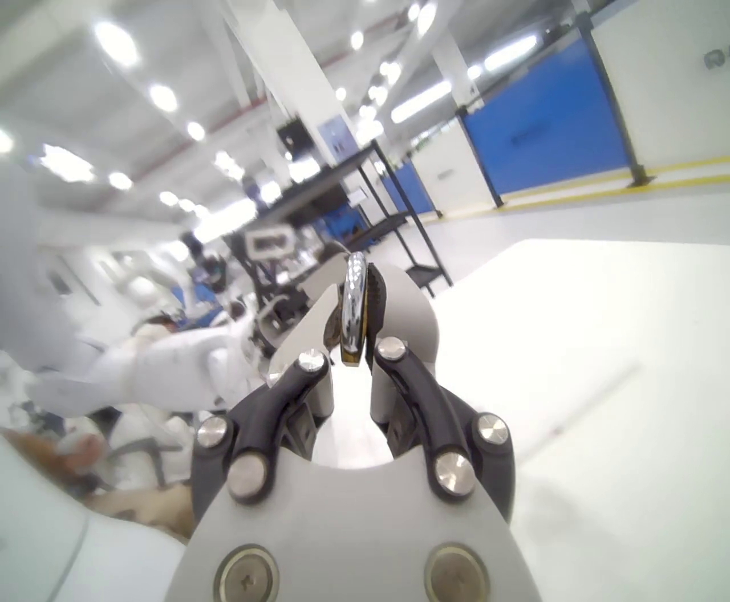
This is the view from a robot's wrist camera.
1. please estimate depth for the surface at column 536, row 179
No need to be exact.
251cm
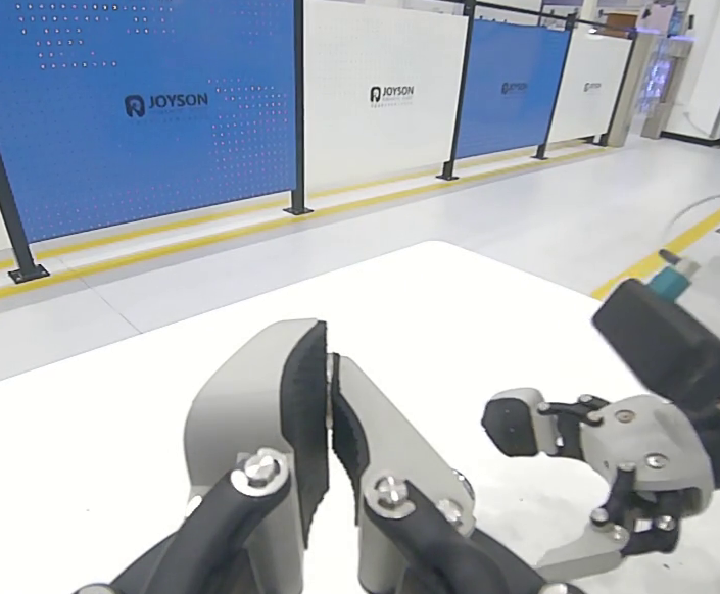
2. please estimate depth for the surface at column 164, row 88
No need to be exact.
219cm
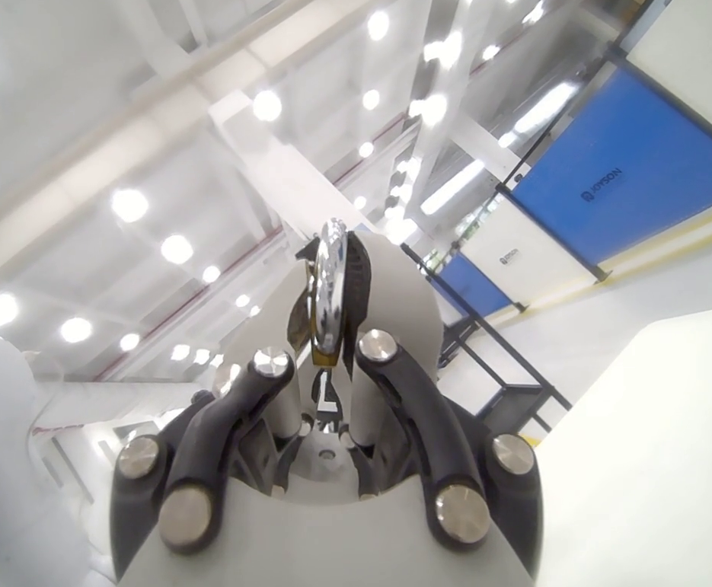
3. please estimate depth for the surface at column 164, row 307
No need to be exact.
548cm
